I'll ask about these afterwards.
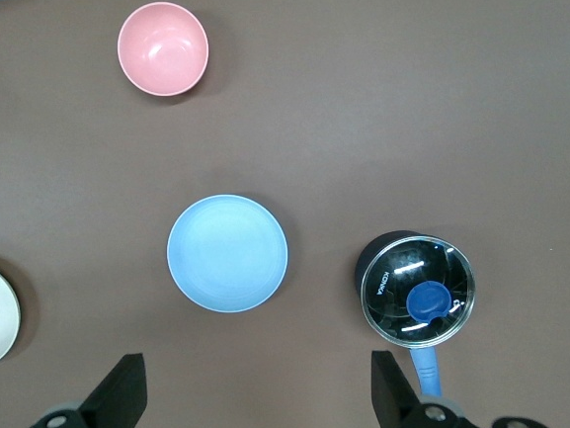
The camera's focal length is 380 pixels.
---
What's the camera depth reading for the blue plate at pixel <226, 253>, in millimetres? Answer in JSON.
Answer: {"answer_mm": 648}
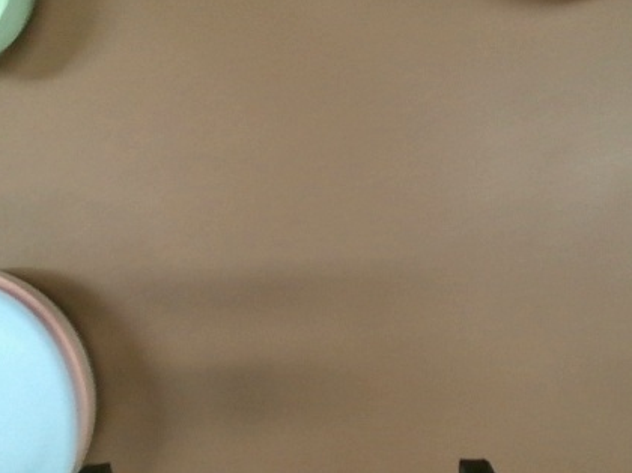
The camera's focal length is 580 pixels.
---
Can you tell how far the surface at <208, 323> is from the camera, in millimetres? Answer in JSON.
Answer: {"answer_mm": 430}
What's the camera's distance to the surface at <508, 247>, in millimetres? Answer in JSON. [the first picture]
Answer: {"answer_mm": 642}
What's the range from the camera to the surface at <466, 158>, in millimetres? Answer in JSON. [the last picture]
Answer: {"answer_mm": 393}
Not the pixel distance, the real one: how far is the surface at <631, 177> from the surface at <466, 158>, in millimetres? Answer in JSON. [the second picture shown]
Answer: {"answer_mm": 106}
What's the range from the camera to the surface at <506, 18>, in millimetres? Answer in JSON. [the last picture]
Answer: {"answer_mm": 385}
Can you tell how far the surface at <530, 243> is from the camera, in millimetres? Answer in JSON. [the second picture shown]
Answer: {"answer_mm": 386}
